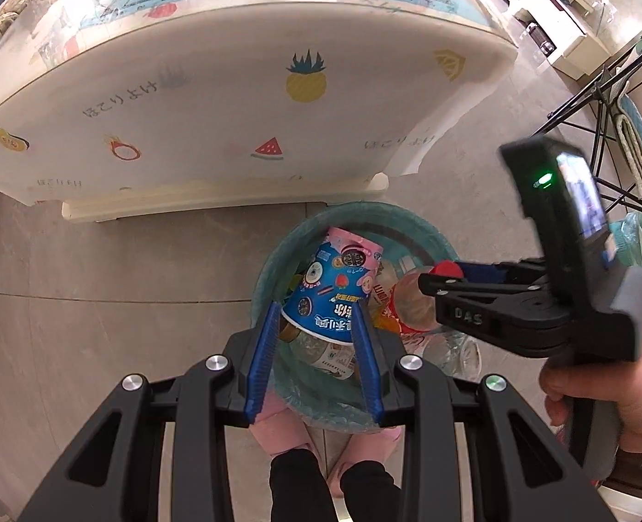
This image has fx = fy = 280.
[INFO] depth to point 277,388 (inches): 10
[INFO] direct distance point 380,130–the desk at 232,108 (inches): 6
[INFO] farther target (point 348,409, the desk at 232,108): point 348,409
